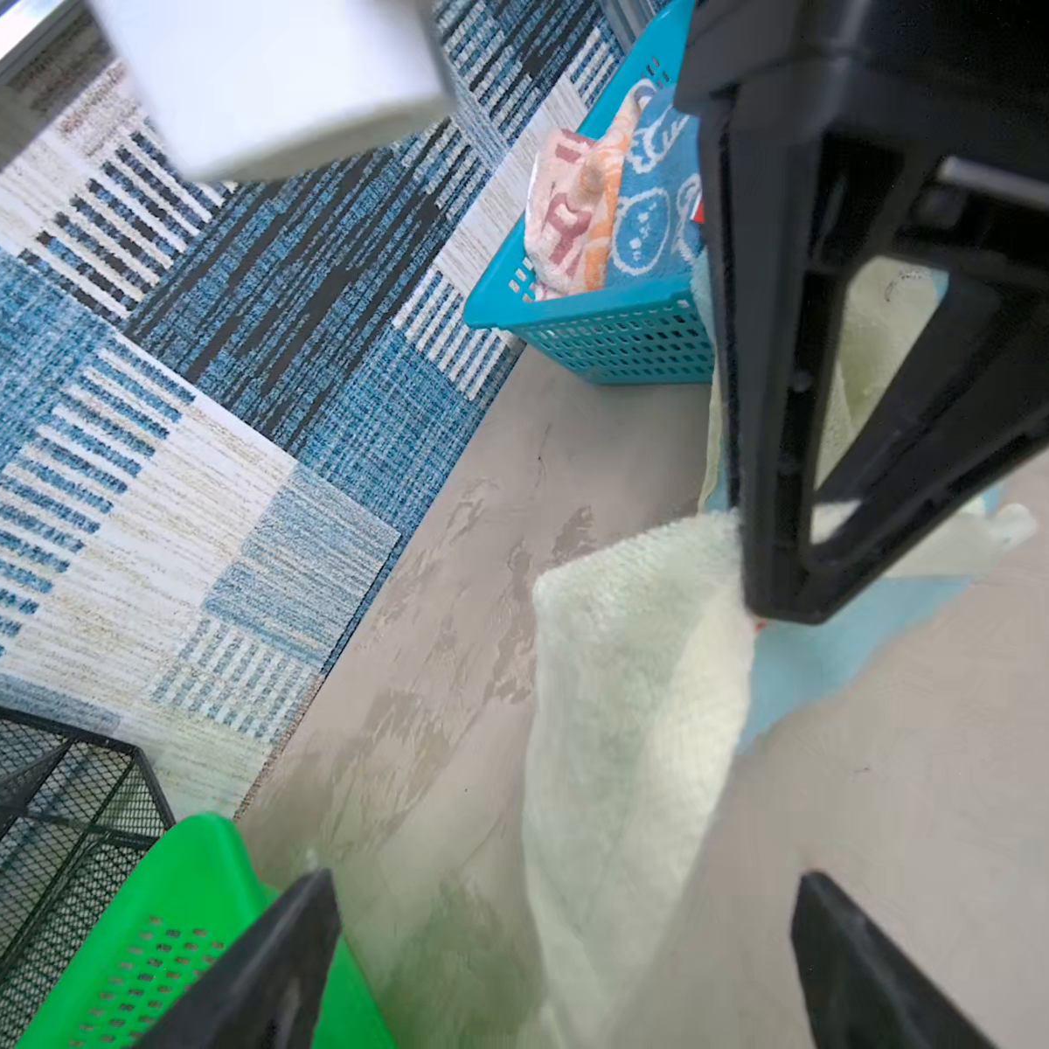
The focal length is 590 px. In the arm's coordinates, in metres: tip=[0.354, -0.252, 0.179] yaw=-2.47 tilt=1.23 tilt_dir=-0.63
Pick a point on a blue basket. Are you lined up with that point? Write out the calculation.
Blue basket: at (628, 333)
Spot straight below the gripper: (861, 927)
Offset right in the image ≈ -0.032 m
Offset up in the image ≈ 0.278 m
Image right, in the arm's axes = (cos(yaw), sin(yaw)) = (cos(-2.47), sin(-2.47)) = (-0.783, -0.622)
Image up, in the arm's axes = (-sin(yaw), cos(yaw)) = (0.622, -0.783)
Move = offset right × image right + offset up × image up = -0.032 × (-0.783, -0.622) + 0.278 × (0.622, -0.783) = (0.198, -0.198) m
Goal = tip + move = (0.354, -0.252) + (0.198, -0.198) = (0.552, -0.450) m
Distance to move = √(0.198² + (-0.198)²) = 0.280 m
Lined up (within 0.02 m)? 0.280 ≥ 0.02, so no
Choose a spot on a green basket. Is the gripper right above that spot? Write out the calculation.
Green basket: at (191, 898)
Spot straight below the gripper: (861, 927)
Offset right in the image ≈ -0.316 m
Offset up in the image ≈ 0.028 m
Image right, in the arm's axes = (cos(yaw), sin(yaw)) = (cos(-2.47), sin(-2.47)) = (-0.783, -0.622)
Image up, in the arm's axes = (-sin(yaw), cos(yaw)) = (0.622, -0.783)
Move = offset right × image right + offset up × image up = -0.316 × (-0.783, -0.622) + 0.028 × (0.622, -0.783) = (0.265, 0.175) m
Goal = tip + move = (0.354, -0.252) + (0.265, 0.175) = (0.619, -0.077) m
Distance to move = √(0.265² + 0.175²) = 0.318 m
Lined up (within 0.02 m)? 0.318 ≥ 0.02, so no
